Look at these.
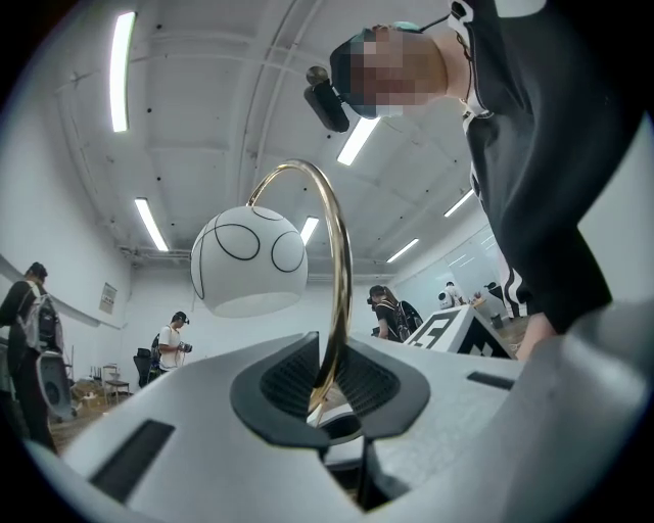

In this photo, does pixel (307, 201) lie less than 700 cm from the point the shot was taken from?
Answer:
yes
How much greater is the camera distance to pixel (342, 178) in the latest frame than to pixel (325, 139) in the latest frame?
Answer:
by 72 cm
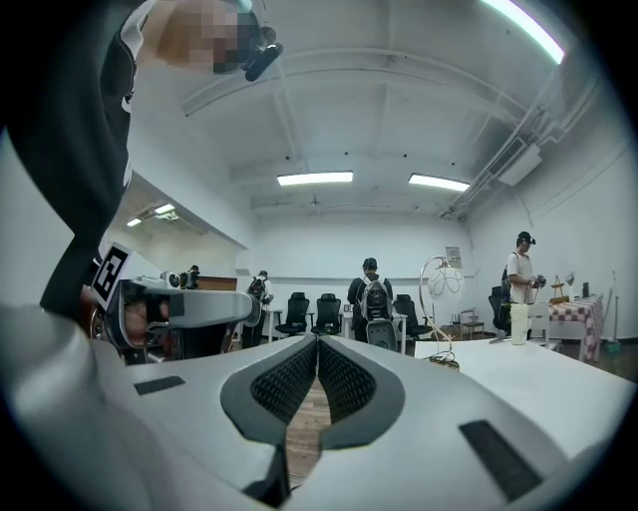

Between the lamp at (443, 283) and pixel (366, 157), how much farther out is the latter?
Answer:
My estimate is 186 cm.
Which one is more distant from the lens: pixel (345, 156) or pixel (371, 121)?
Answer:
Pixel (345, 156) is the more distant one.
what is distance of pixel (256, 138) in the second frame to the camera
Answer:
It's roughly 198 cm from the lens.
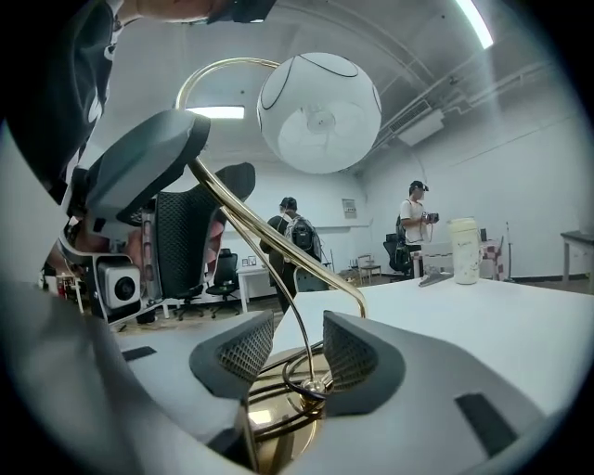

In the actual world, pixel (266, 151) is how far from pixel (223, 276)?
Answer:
It's about 268 cm.
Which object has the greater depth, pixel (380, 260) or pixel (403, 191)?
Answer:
Pixel (380, 260) is deeper.
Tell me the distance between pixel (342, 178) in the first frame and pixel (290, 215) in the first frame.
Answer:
That's roughly 131 cm.
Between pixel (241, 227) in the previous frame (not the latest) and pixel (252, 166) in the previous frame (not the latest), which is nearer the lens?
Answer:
The nearer one is pixel (252, 166) in the previous frame (not the latest).
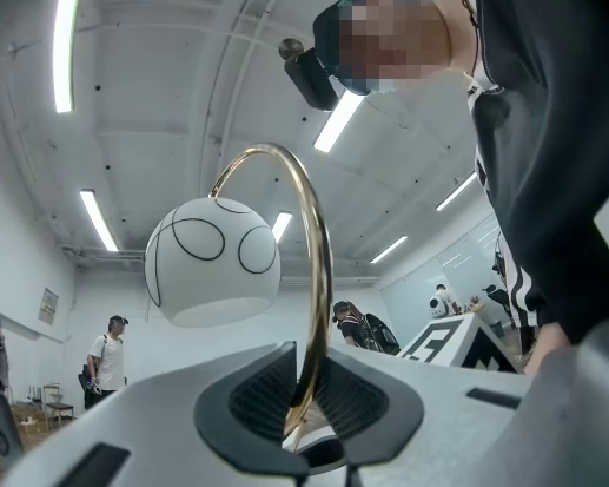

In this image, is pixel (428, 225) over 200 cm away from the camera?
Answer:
yes
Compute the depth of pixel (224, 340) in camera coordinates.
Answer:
About 306 cm from the camera.
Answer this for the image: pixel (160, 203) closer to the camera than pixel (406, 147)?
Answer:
yes
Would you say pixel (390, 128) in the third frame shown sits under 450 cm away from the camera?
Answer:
yes
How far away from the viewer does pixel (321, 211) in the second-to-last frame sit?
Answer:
The depth is 326 cm.
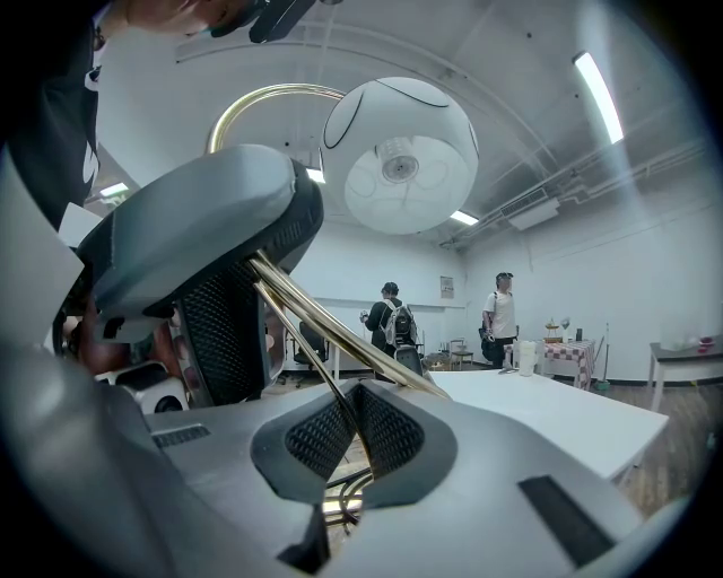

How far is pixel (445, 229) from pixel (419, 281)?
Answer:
About 135 cm apart.
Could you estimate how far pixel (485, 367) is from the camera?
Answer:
It's roughly 300 cm from the lens.
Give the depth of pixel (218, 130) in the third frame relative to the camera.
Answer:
About 196 cm from the camera.
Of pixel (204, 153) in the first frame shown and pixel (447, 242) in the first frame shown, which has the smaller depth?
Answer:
Pixel (204, 153) in the first frame shown is closest.
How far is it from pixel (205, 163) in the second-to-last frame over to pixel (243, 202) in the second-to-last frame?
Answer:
Approximately 98 cm.
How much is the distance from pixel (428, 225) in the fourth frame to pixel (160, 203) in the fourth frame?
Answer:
The distance is about 617 cm.
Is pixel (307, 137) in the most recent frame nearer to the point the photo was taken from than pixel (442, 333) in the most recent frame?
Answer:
yes
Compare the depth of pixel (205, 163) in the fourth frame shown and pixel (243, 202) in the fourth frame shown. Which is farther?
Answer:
Pixel (243, 202) in the fourth frame shown, I'd say.
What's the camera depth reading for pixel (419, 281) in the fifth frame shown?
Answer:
Looks like 371 cm.
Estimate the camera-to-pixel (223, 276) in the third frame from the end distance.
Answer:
Close to 231 cm.
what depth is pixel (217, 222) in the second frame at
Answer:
235 cm.
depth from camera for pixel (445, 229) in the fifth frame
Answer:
353 cm, roughly.
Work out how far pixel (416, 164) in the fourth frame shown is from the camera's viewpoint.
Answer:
Around 328 cm.
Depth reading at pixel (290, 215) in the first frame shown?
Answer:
321 cm.
